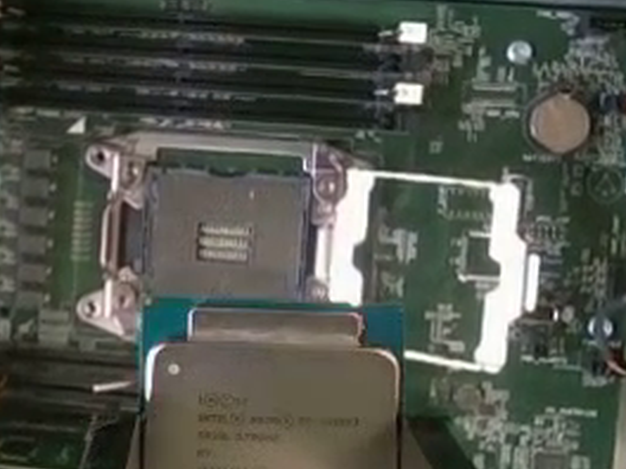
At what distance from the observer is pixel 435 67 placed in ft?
1.10

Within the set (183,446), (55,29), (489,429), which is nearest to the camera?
(183,446)

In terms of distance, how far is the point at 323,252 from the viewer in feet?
1.09

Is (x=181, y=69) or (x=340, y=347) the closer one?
(x=340, y=347)

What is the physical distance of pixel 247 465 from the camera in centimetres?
16.3

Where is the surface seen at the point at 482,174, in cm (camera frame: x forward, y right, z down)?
(34.0, 5.9, -2.2)

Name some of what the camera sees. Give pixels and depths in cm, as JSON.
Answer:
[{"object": "cpu", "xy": [271, 439], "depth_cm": 16.3}]

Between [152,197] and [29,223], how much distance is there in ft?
0.15

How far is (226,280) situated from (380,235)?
0.188 ft

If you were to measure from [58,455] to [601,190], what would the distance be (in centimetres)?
21.5

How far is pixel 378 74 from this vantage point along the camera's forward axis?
331 millimetres

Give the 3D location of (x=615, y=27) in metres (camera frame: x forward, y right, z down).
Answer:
(0.334, 0.104, -0.072)

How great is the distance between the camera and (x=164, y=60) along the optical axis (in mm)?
329

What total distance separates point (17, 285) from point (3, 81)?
74 mm

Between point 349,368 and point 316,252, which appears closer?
point 349,368

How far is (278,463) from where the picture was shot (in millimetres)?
163

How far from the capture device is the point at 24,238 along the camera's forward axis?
328mm

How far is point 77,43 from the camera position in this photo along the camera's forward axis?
1.068ft
